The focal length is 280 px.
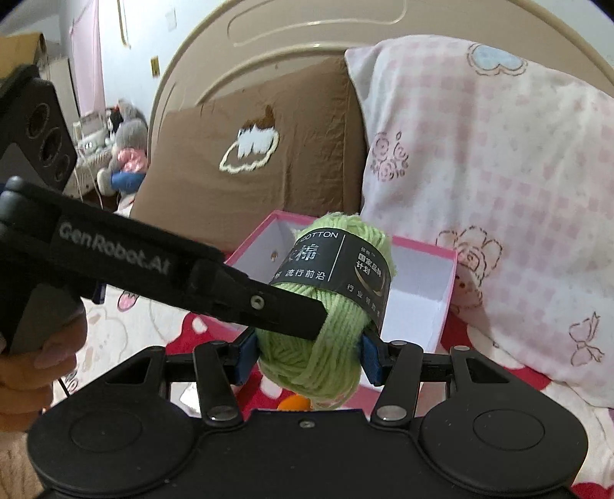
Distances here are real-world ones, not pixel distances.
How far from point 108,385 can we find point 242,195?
0.466 metres

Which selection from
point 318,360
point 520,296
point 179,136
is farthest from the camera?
point 179,136

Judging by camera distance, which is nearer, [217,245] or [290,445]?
[290,445]

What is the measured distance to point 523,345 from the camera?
0.965 feet

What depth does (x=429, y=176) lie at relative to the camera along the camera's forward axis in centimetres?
33.2

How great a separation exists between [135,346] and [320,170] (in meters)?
0.435

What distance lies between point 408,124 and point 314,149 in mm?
153

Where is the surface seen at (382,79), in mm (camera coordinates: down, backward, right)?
(-254, -318, 102)

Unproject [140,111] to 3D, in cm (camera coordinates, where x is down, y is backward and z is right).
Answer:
(-73.6, -104.5, -78.3)

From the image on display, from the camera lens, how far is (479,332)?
353mm

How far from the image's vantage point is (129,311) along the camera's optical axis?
499mm

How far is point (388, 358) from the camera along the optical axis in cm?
9.4

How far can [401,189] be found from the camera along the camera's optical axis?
14.30 inches

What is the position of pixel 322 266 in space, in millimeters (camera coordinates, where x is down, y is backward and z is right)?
(0, -127, 7)

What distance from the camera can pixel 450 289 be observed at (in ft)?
0.977

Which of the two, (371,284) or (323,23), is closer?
(371,284)

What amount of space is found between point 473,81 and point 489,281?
25.0 cm

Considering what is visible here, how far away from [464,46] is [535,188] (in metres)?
0.192

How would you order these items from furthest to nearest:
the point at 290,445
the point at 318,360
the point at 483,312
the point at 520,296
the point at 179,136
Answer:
the point at 179,136 > the point at 483,312 > the point at 520,296 > the point at 318,360 > the point at 290,445

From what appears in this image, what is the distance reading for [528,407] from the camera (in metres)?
0.048

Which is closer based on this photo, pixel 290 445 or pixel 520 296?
pixel 290 445

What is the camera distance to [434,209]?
13.75 inches

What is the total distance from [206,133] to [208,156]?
3.01 inches
